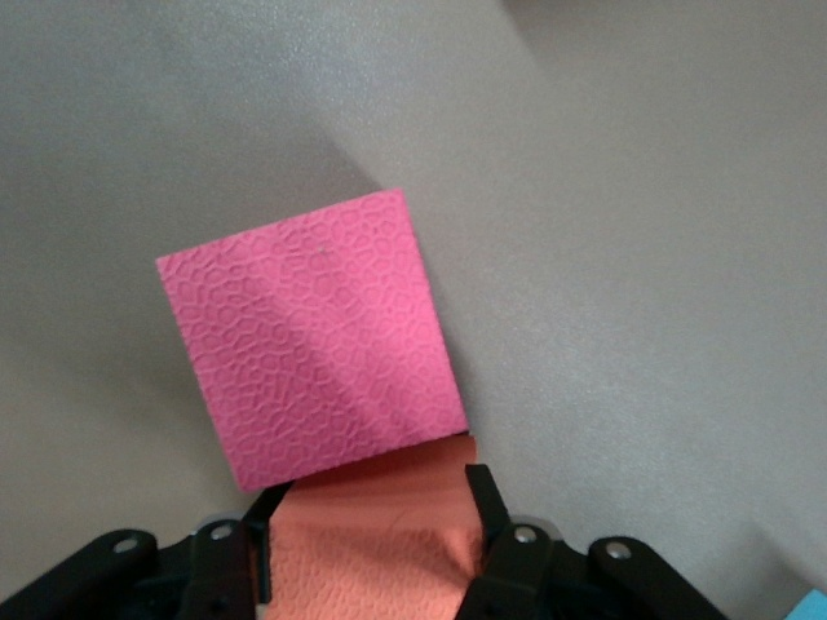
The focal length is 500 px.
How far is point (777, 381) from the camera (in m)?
0.18
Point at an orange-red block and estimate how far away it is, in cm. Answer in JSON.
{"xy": [375, 549], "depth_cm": 11.7}
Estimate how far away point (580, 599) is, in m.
0.10
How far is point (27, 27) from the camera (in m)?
0.16
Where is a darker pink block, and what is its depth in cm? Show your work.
Location: (314, 339)
Edge pixels: (278, 222), (347, 462)
Apparent size = √((347 - 278)² + (462 - 222)²) = 250 px
Real size ≈ 5.8 cm
Distance from the camera = focal length × real size / apparent size = 500 × 5.8 / 250 = 11.6 cm
